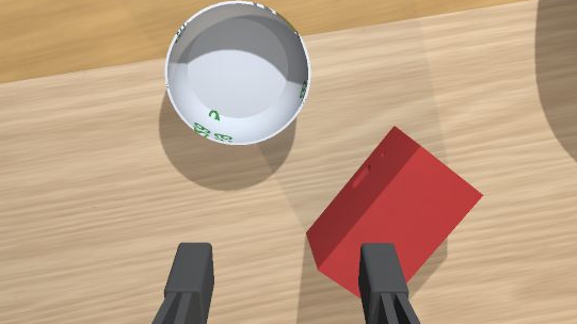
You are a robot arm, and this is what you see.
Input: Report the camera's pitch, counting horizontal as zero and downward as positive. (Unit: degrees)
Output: 71
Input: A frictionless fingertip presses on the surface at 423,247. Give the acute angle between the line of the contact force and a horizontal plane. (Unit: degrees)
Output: 90
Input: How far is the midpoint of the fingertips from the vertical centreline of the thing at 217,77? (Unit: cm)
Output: 2.2
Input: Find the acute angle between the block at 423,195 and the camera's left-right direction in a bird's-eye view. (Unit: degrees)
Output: 52
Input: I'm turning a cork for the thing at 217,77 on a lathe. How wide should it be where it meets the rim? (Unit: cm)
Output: 8.5
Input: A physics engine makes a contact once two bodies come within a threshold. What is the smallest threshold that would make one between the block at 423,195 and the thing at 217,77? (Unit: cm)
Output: 6.9
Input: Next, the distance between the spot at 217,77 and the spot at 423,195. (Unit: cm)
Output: 15.4
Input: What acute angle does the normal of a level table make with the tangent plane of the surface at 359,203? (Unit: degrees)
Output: 0
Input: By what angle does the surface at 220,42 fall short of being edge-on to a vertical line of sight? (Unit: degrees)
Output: 90
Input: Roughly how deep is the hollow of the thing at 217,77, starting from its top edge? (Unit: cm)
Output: 2.7
